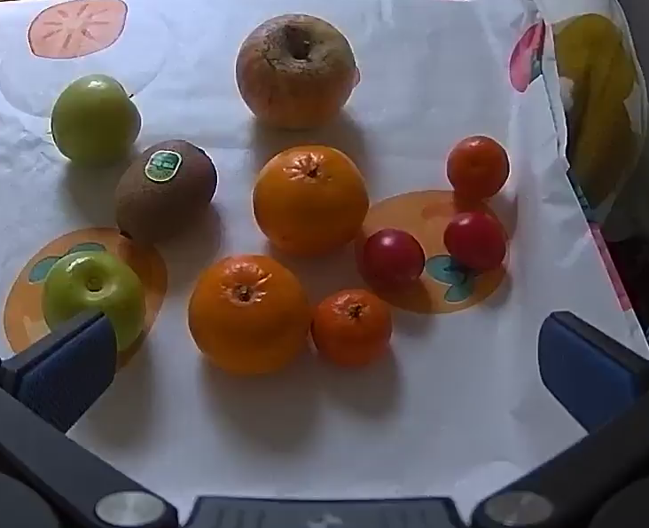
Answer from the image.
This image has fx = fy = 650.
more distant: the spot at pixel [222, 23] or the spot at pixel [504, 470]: the spot at pixel [222, 23]
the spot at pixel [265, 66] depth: 37.0 cm
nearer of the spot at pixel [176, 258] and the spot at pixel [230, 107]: the spot at pixel [176, 258]
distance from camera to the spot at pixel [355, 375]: 33.1 cm
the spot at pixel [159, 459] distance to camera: 30.4 cm
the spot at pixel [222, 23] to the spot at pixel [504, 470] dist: 36.9 cm
